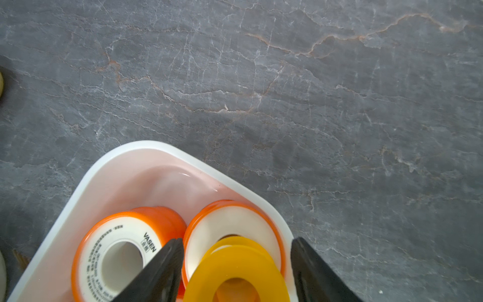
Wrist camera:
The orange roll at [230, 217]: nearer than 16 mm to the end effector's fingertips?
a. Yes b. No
b.
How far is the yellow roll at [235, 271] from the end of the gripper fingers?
1.2 cm
